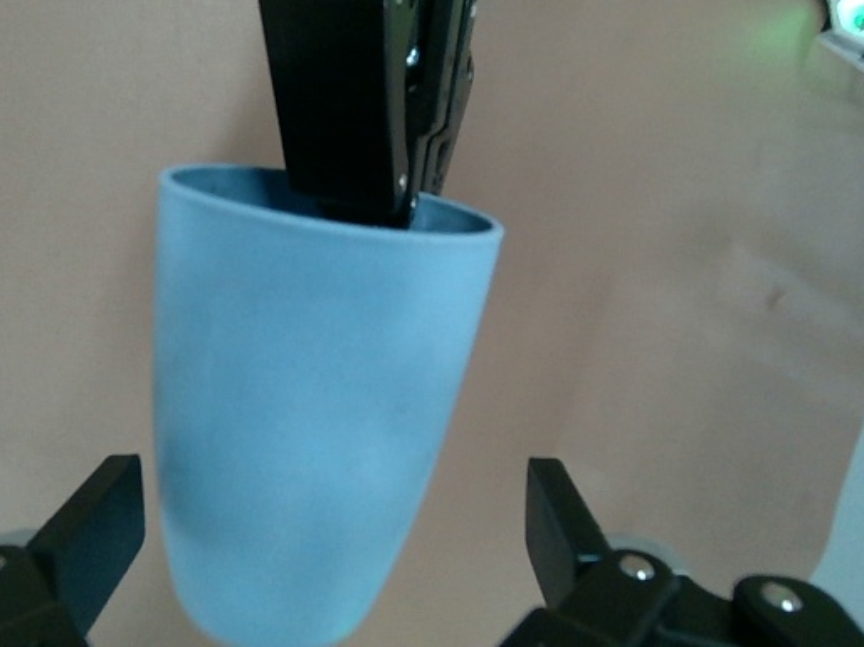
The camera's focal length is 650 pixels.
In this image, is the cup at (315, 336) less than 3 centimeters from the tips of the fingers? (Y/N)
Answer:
N
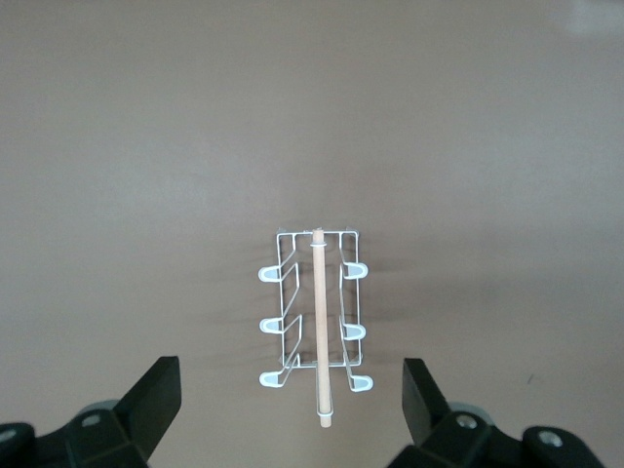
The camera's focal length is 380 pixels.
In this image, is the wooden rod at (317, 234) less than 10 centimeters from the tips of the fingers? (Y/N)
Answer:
N
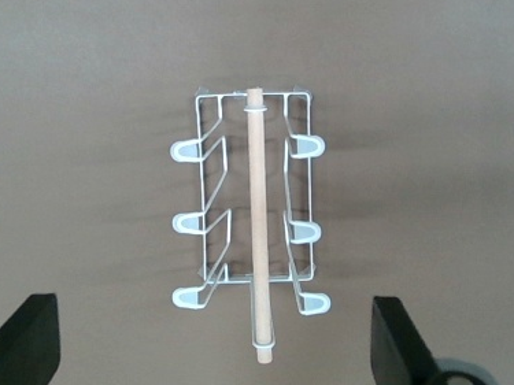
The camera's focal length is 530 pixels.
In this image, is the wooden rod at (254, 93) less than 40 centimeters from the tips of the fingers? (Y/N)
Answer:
Y
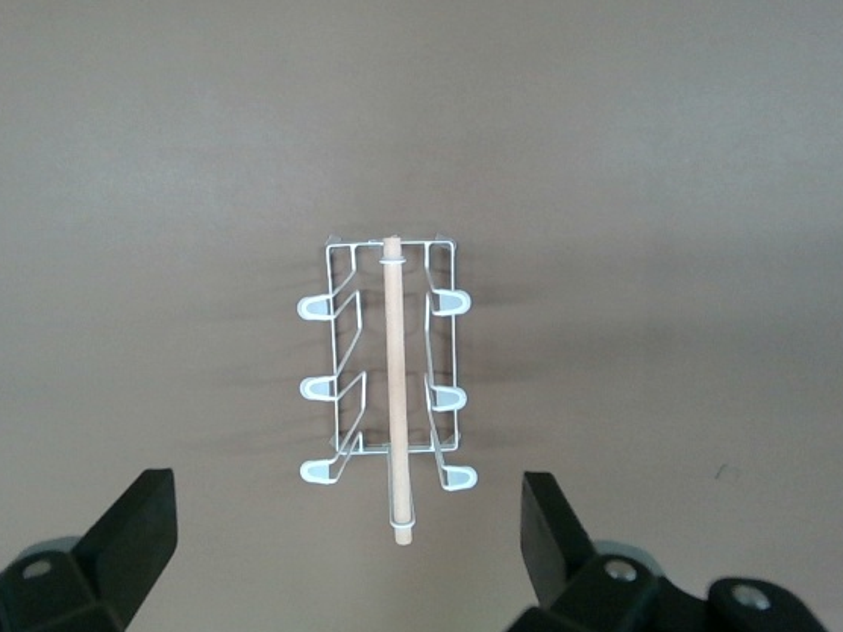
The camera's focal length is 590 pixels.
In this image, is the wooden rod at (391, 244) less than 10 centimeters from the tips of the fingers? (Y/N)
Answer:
N
